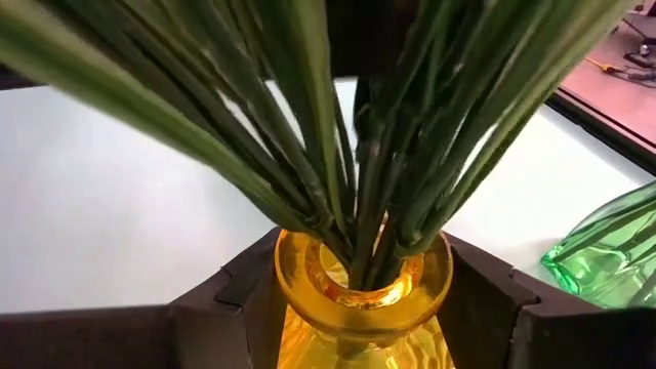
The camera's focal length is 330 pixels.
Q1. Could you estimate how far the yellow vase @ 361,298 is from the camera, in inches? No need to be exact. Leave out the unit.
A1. 3

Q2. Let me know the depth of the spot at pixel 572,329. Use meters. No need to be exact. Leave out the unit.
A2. 0.05

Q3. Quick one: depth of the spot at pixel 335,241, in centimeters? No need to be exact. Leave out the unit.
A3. 8

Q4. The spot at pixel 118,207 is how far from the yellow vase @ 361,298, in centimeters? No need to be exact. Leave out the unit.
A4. 21

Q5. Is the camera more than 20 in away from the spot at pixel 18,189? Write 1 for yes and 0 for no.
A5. 0

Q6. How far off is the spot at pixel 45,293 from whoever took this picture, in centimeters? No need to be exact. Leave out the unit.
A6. 18

